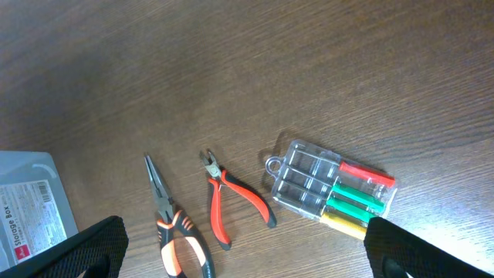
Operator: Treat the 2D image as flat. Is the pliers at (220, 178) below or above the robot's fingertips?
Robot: above
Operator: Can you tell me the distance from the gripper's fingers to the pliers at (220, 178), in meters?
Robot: roughly 0.190 meters
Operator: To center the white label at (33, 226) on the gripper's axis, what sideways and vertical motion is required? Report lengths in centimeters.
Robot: left 22.8 centimeters, down 12.6 centimeters
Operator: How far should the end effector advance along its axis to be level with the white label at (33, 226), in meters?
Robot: roughly 0.130 meters
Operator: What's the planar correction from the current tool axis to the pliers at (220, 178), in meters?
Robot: left 0.029 meters, down 0.088 meters
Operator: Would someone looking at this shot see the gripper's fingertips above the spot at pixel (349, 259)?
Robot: yes
